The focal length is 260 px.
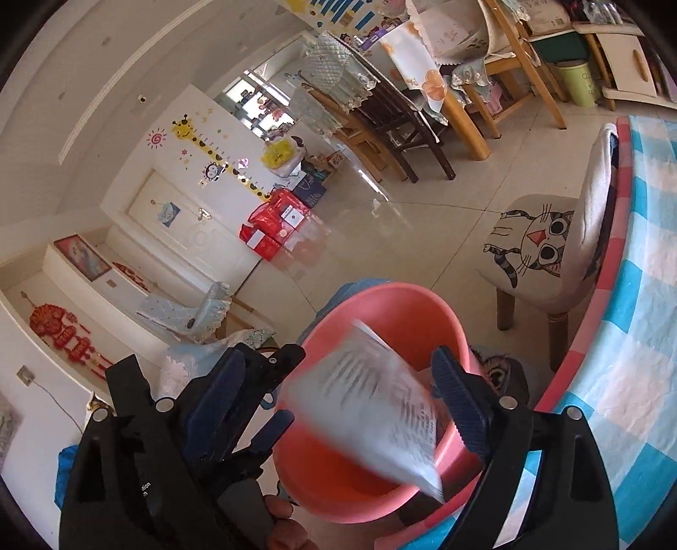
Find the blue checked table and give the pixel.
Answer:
[635, 339]

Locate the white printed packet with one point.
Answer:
[372, 406]

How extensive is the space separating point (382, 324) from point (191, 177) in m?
3.236

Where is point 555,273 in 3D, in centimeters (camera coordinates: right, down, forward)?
(35.1, -1.0, 31.8)

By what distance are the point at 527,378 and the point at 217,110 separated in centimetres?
357.6

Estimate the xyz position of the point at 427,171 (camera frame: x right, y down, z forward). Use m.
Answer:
(0.525, -0.655, 1.421)

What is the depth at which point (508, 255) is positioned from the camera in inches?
16.62

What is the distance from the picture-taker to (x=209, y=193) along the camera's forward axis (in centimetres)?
274.0

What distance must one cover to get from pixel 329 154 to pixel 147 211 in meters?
2.529

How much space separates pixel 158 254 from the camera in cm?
264.0

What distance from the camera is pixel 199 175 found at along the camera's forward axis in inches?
103.45

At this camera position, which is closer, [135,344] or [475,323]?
[475,323]

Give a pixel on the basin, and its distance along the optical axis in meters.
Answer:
[406,305], 0.242 meters

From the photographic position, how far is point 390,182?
1.715 m

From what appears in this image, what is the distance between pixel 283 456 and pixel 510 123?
1679 mm

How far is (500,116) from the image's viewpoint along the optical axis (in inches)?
42.52

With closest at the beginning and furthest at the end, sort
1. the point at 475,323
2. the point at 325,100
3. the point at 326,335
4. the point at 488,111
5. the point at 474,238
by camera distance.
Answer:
the point at 326,335 < the point at 475,323 < the point at 474,238 < the point at 488,111 < the point at 325,100

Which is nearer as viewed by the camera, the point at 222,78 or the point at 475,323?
the point at 475,323

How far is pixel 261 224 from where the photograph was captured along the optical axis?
2689 mm

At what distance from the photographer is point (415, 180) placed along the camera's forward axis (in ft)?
4.708

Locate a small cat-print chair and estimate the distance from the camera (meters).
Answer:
(538, 250), 0.370 meters
